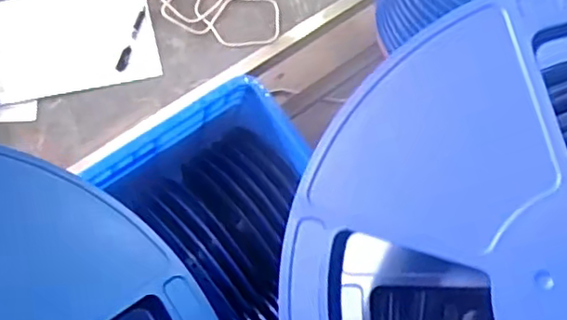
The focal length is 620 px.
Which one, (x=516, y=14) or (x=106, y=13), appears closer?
(x=516, y=14)

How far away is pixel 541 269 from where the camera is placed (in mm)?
298

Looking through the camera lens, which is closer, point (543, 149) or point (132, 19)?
point (543, 149)

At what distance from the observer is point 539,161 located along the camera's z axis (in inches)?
12.08

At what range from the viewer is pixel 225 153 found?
103.6cm

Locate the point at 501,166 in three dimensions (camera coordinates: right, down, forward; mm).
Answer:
(109, 4, 314)

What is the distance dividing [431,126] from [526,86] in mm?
50

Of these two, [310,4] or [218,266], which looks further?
[310,4]

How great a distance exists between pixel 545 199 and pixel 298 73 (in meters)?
1.262

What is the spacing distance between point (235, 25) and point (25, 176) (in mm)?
732

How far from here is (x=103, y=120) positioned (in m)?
0.971

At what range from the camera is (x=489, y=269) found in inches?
12.08

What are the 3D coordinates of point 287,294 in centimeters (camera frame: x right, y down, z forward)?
(0.2, 7.6, 35.0)

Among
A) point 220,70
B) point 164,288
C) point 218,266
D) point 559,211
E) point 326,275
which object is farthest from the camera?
point 220,70

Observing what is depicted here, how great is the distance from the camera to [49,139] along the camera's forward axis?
0.942m

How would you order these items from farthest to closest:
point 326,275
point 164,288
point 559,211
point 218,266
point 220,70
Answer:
1. point 220,70
2. point 218,266
3. point 164,288
4. point 326,275
5. point 559,211

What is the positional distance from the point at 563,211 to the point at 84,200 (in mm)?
274

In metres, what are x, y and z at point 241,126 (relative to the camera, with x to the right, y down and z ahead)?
(-0.072, -0.056, 1.040)

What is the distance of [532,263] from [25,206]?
0.927 feet

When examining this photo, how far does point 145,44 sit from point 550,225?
0.839 meters

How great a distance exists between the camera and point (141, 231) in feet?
1.289

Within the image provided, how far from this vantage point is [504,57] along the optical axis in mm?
323

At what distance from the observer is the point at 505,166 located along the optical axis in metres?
0.313
